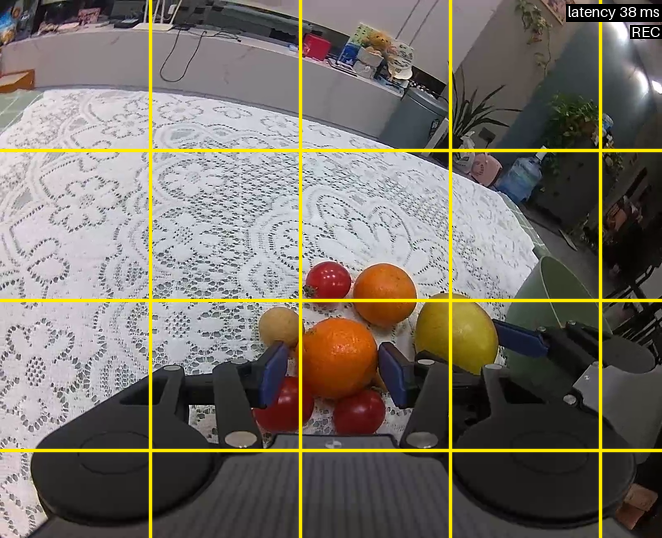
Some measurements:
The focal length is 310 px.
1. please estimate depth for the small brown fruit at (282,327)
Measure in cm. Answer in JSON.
{"estimate_cm": 17.4}
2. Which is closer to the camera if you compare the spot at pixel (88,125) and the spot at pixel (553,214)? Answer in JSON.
{"estimate": "spot at pixel (88,125)"}
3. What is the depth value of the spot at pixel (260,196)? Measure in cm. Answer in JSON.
{"estimate_cm": 27.3}
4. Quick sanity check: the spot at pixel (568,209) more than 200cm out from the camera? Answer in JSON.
{"estimate": true}
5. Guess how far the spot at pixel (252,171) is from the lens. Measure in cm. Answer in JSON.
{"estimate_cm": 29.3}
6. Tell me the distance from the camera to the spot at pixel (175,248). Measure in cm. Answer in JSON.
{"estimate_cm": 19.8}
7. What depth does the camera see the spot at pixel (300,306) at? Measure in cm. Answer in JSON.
{"estimate_cm": 21.7}
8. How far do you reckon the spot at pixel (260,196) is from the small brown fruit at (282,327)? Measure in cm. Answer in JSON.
{"estimate_cm": 14.8}
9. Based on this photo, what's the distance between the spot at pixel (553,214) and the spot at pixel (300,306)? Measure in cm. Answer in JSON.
{"estimate_cm": 335.9}
